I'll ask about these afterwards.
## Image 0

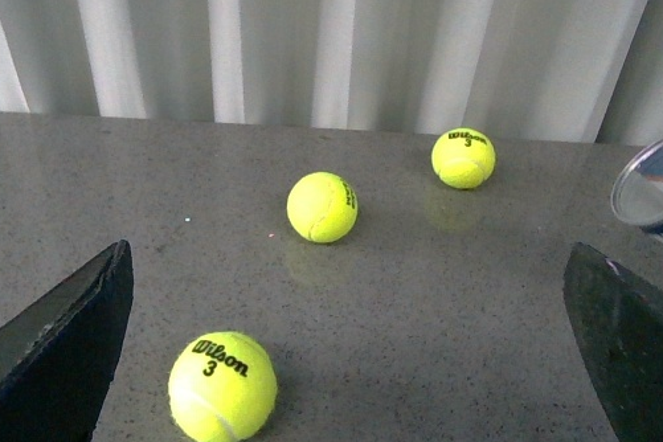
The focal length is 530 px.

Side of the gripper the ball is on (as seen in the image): left
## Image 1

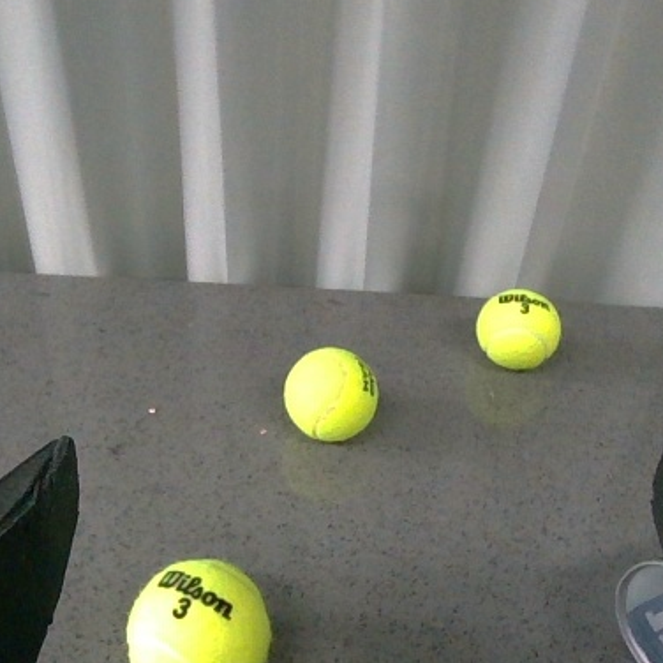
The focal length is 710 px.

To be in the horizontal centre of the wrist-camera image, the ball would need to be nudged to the right.
